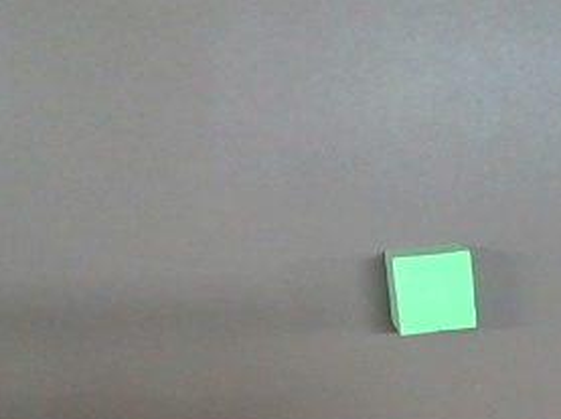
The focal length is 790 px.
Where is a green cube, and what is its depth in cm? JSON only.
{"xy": [432, 288], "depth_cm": 58.9}
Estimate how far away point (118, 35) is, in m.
0.605
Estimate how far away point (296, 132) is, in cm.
62.2
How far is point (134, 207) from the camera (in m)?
0.631
